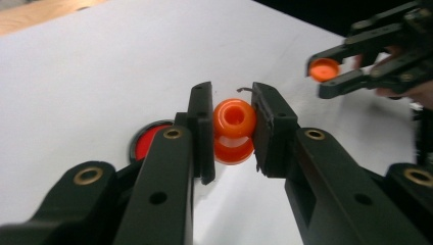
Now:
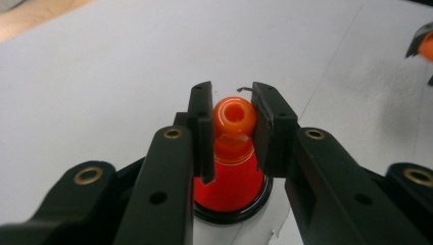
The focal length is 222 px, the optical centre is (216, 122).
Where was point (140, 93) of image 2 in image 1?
[108, 92]
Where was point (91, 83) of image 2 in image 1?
[66, 81]
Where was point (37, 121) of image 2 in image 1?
[15, 110]
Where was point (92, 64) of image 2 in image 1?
[68, 67]
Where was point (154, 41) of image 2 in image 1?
[124, 51]
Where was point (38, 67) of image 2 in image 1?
[18, 66]
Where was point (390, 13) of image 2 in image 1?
[319, 43]
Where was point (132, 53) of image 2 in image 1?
[103, 60]
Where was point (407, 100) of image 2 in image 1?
[319, 108]
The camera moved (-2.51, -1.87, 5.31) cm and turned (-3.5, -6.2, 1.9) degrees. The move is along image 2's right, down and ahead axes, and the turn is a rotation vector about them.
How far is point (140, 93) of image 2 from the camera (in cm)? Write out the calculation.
Same point in image 1: (108, 92)
Lens distortion: small
Corrected for the turn = (108, 92) rotated by (3.5, 6.2, -1.9) degrees = (134, 83)
Shift in y = 83 - 93 = -10 px
Pixels from centre = 83 - 122 = -39 px
Depth = (focal length × move down - pixels from centre × move ahead) / shift = (222 × (-1.87) - (-39) × 5.31) / (-10) = (-415.14 - (-207.09)) / (-10) = -208.05 / (-10) = 20.8 cm
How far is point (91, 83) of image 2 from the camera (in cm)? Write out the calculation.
Same point in image 1: (66, 81)
Lens distortion: small
Corrected for the turn = (66, 81) rotated by (3.5, 6.2, -1.9) degrees = (96, 74)
Shift in y = 74 - 83 = -9 px, too small to triangulate
Estimated depth ≈ 20.5 cm
